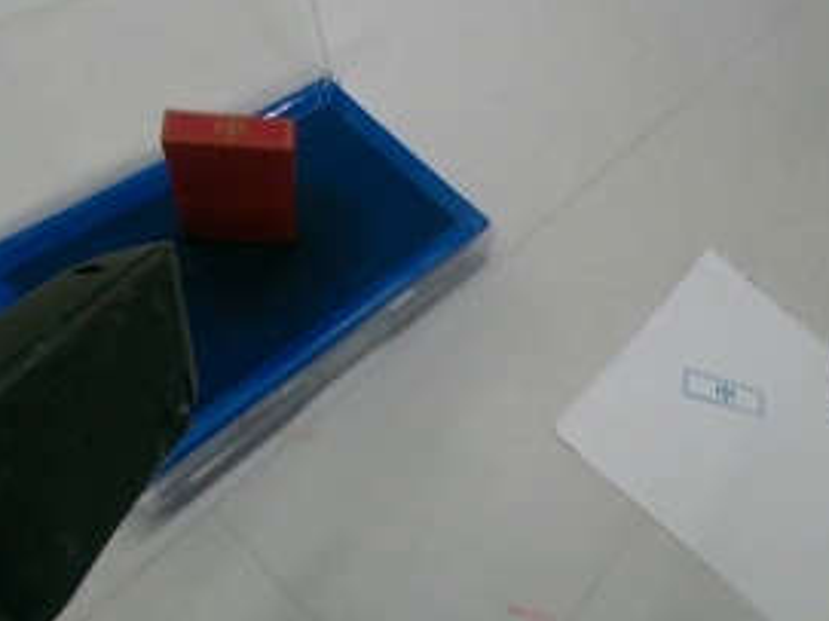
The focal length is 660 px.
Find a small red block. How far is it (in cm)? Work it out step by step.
Location: (227, 172)
Edges: (172, 177), (295, 177)
Size in pixels = 295 - 172 = 123 px
Actual size: about 3.2 cm
Depth = focal length * actual size / size in pixels = 660 * 3.2 / 123 = 17.2 cm
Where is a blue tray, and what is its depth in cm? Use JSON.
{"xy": [417, 261], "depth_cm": 21.1}
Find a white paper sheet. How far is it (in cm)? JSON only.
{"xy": [802, 484], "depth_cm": 22.0}
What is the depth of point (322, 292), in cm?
19.9
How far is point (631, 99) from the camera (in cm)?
30.0
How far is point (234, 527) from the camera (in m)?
0.176
